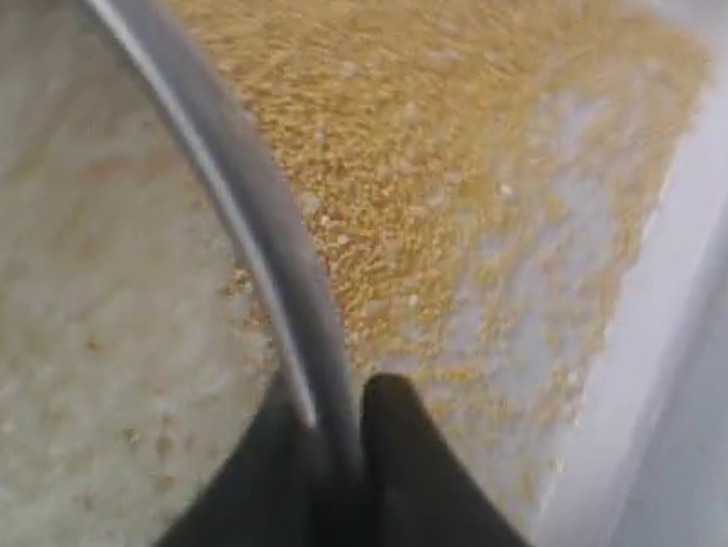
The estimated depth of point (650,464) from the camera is 22.3 cm.
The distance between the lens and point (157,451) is 12.8 cm.
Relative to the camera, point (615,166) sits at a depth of 21.4 cm.
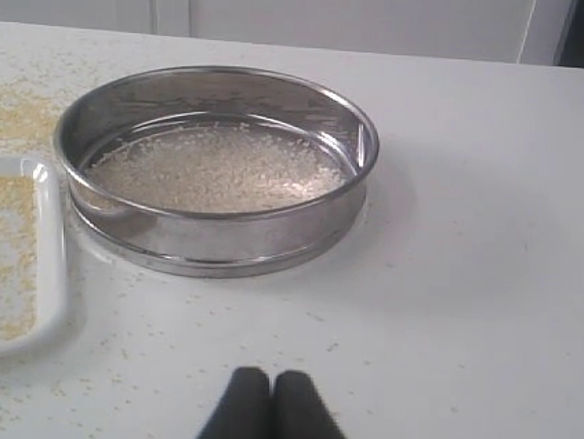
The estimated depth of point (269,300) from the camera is 38.5 cm.
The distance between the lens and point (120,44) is 68.1 cm.
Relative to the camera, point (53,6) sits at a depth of 102.8 cm.
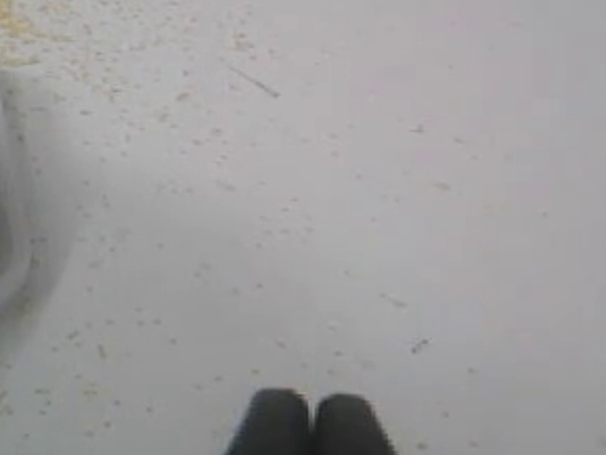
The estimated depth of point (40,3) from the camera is 54.4 cm.
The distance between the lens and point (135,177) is 42.9 cm.
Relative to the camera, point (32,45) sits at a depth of 51.1 cm.
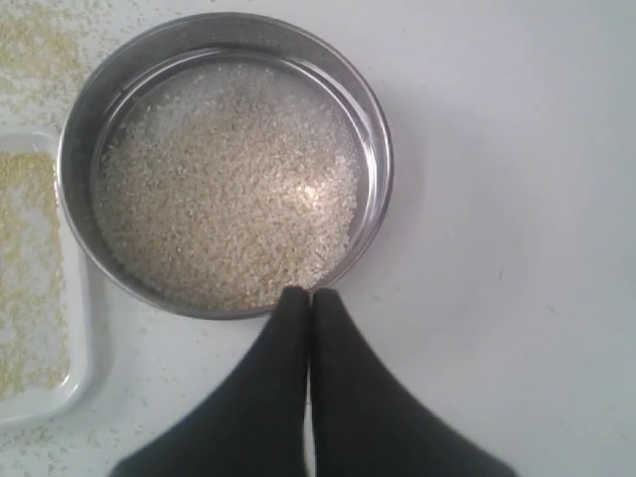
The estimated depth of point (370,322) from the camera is 34.0 cm.
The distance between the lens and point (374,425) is 7.1 cm.
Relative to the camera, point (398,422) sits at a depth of 7.3 cm.
